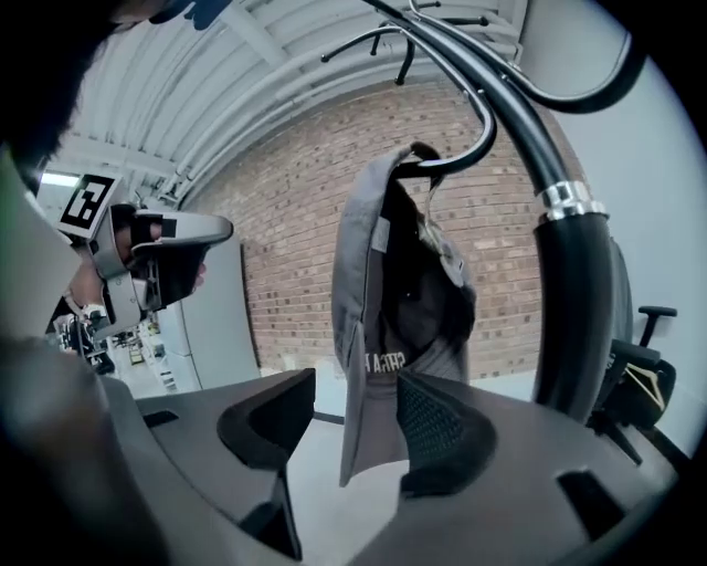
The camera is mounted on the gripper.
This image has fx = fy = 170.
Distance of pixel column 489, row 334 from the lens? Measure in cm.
72.7 centimeters.
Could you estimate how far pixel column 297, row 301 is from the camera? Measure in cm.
107.9 centimeters.
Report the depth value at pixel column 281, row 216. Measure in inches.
43.0 inches.
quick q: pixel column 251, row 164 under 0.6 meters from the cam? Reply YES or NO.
NO.
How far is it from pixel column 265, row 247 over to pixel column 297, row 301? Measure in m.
0.492 meters.
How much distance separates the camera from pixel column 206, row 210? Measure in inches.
57.1 inches.
